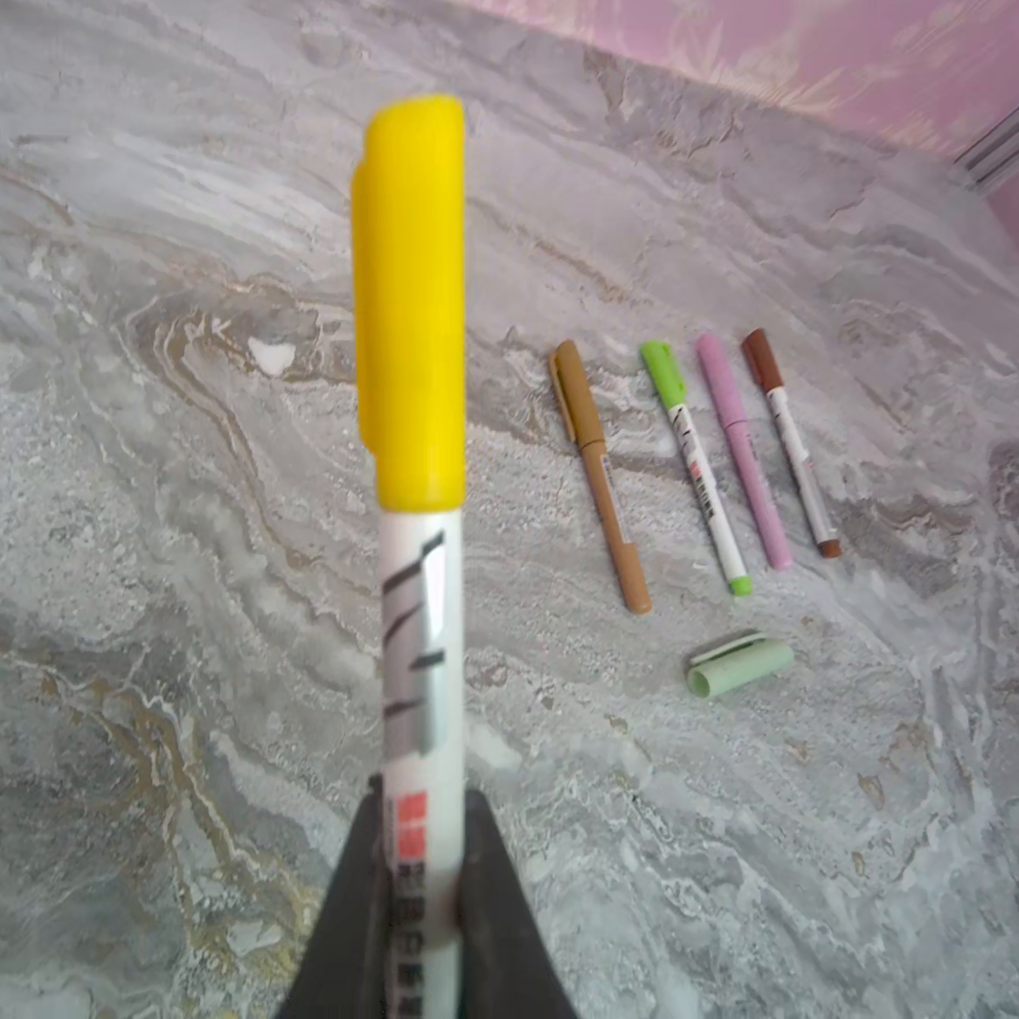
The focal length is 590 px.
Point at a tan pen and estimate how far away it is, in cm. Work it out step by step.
Pixel: (571, 387)
Edges: (559, 346), (641, 614)
Size in pixels = √((641 − 559)² + (614 − 346)²) = 280 px
Physical size ≈ 13.4 cm
Depth = focal length × physical size / size in pixels = 590 × 13.4 / 280 = 28.2 cm
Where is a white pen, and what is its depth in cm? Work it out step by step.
Pixel: (758, 347)
Edges: (751, 333), (835, 557)
Size in pixels = √((835 − 751)² + (557 − 333)²) = 239 px
Physical size ≈ 13.8 cm
Depth = focal length × physical size / size in pixels = 590 × 13.8 / 239 = 34.1 cm
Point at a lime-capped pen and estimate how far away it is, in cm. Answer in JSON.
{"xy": [658, 357], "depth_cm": 33.8}
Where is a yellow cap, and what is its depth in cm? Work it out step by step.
Pixel: (408, 179)
Edges: (356, 304), (464, 303)
Size in pixels = √((464 − 356)² + (304 − 303)²) = 108 px
Physical size ≈ 1.3 cm
Depth = focal length × physical size / size in pixels = 590 × 1.3 / 108 = 7.1 cm
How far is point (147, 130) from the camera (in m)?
0.298
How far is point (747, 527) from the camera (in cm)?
32.0
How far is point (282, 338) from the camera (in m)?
0.275
